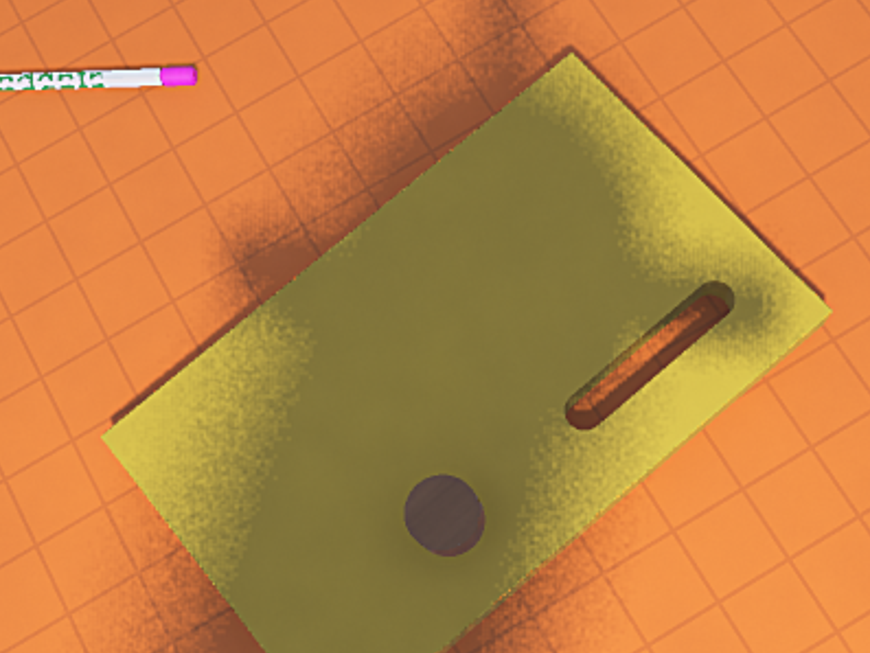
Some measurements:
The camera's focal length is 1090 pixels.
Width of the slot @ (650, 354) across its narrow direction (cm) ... 1.4
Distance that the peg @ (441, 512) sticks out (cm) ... 1.9
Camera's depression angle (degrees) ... 70
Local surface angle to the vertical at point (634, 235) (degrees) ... 90
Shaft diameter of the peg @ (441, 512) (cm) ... 2.4
